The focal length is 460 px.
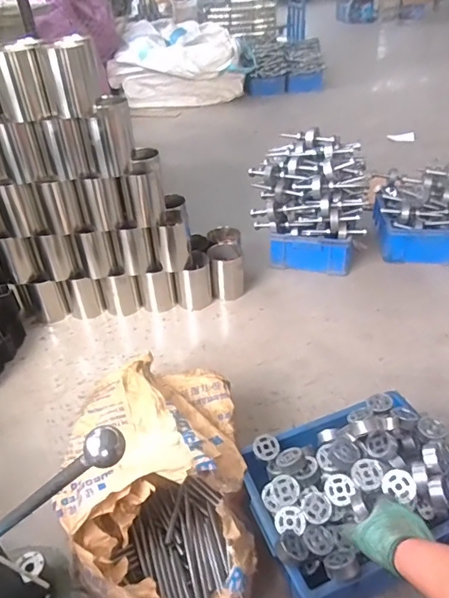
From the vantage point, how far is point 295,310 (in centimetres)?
148.9

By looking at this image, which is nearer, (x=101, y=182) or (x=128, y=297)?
(x=101, y=182)

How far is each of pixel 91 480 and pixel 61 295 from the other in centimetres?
78.9

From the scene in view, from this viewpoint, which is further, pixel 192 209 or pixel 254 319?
pixel 192 209

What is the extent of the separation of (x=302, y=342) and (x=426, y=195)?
0.75 metres

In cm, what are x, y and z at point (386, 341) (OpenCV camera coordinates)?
(48.2, 12.5, 137.7)

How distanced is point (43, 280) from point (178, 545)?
913mm

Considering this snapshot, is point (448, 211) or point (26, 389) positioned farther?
point (448, 211)

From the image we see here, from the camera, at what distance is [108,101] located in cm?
131.3

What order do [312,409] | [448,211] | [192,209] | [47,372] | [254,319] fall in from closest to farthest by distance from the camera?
[312,409] < [47,372] < [254,319] < [448,211] < [192,209]

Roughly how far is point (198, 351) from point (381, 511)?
0.76m

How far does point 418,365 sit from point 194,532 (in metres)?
0.77

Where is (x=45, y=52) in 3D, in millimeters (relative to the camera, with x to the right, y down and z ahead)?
(-433, -595, 1115)

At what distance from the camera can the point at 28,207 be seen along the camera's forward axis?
1.31 metres

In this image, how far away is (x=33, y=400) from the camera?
1237 mm

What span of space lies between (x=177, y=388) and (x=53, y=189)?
2.203 ft

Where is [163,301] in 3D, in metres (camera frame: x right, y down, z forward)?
(-0.204, 0.007, 1.534)

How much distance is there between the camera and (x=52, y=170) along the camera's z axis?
1263mm

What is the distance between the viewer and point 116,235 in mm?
1377

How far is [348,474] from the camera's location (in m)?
0.83

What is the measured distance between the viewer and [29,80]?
3.762ft

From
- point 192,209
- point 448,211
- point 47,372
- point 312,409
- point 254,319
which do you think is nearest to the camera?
point 312,409

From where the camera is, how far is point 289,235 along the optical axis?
1.62 metres
